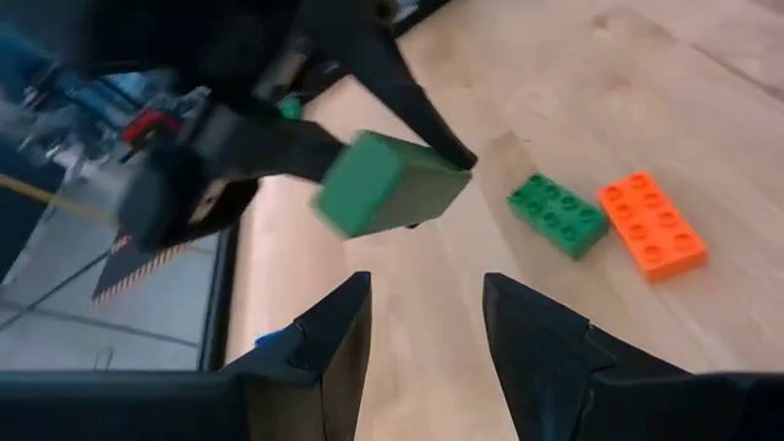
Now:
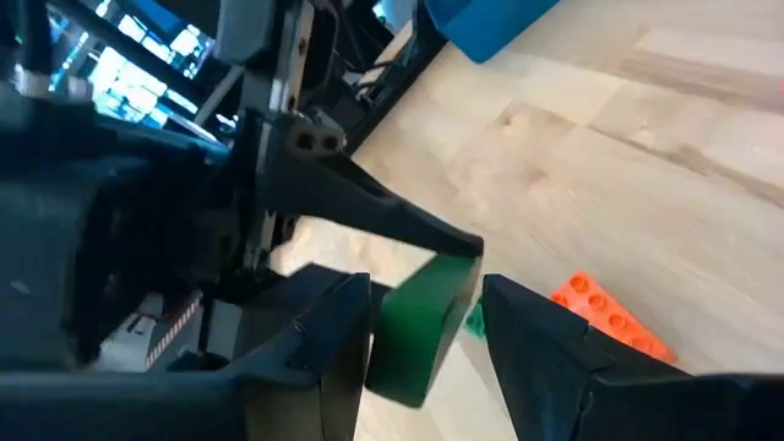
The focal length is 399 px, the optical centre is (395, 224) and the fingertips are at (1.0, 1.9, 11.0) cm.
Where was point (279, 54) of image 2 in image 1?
out of view
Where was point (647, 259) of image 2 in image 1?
[711, 177]
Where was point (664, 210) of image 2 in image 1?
[744, 138]
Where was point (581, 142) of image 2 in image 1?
[678, 59]
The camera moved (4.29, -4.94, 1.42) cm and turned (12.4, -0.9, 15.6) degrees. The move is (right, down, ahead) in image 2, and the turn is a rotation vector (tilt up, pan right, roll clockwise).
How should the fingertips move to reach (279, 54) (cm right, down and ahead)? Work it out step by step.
Same point in image 1: out of view, so can't triangulate
Depth by eye: about 13.6 cm
Right of the camera = (x - centre x) * depth / focal length = (279 - 395) * 13.6 / 399 = -4.0 cm
Down from the camera = (y - centre y) * depth / focal length = (54 - 224) * 13.6 / 399 = -5.8 cm
Offset = (right, down, depth) - fingertips = (-4.0, -5.8, 13.6) - (1.0, 1.9, 11.0) = (-5.0, -7.7, 2.6) cm
Between the fingers? no
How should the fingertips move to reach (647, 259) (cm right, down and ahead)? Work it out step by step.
Same point in image 1: (711, 177)
Lens distortion: small
With the camera's turn undone = (711, 177) rotated by (-12.4, 0.9, -15.6) degrees = (701, 179)
Shift in y = 179 - 259 = -80 px
Pixels from centre = 179 - 224 = -45 px
Depth = (focal length * move down - pixels from centre * move ahead) / shift = (399 * (-4.94) - (-45) * 1.42) / (-80) = (-1971.06 - (-63.9)) / (-80) = -1907.16 / (-80) = 23.8 cm
Right of the camera: about 15.2 cm
Down from the camera: about 2.1 cm
Offset = (right, down, depth) - fingertips = (15.2, 2.1, 23.8) - (1.0, 1.9, 11.0) = (14.2, 0.2, 12.8) cm
Between the fingers? no
